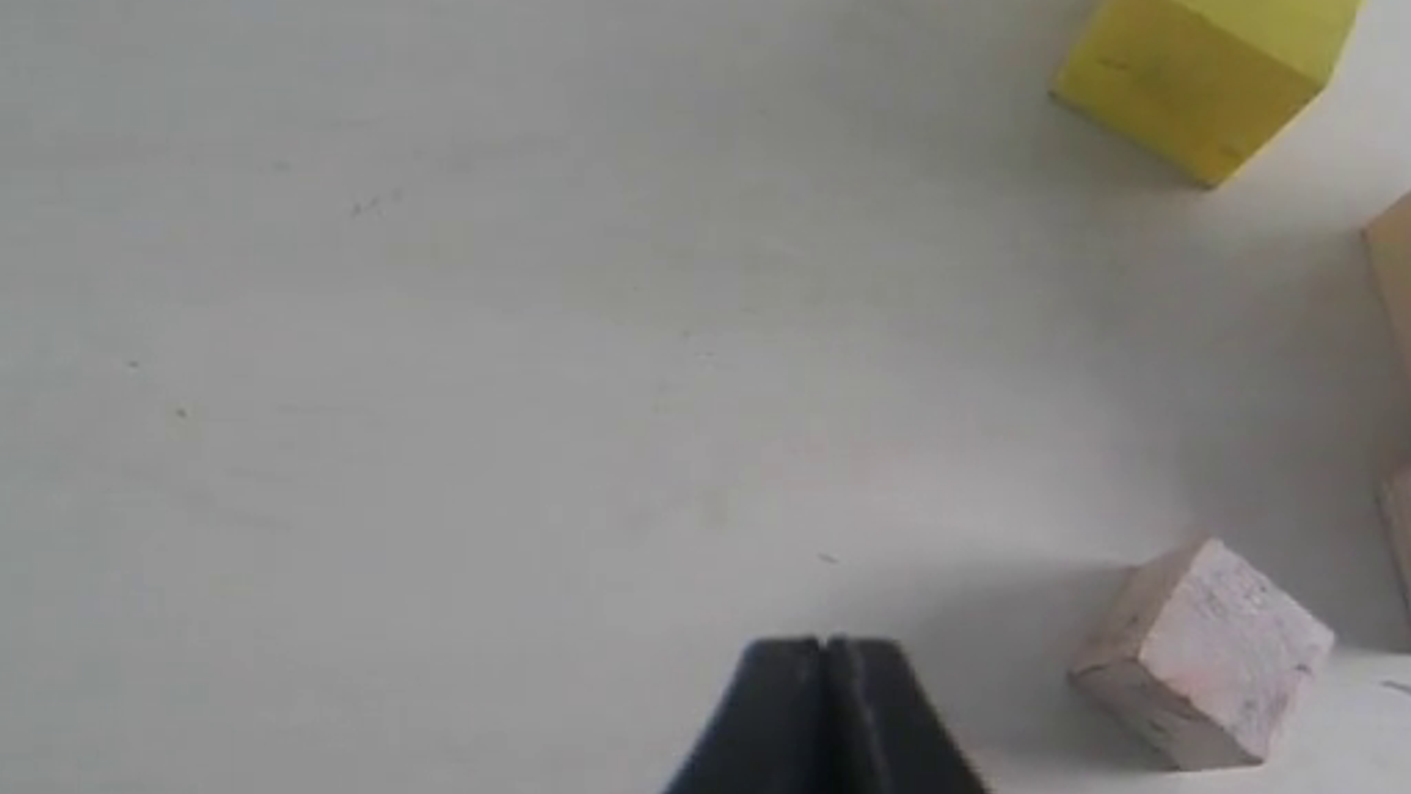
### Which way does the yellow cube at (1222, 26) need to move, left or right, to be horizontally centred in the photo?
left

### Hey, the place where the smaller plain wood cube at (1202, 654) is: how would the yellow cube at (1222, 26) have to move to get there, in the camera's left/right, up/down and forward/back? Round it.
2 cm left, then 16 cm down, then 4 cm back

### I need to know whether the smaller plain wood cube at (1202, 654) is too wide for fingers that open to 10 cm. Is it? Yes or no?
no

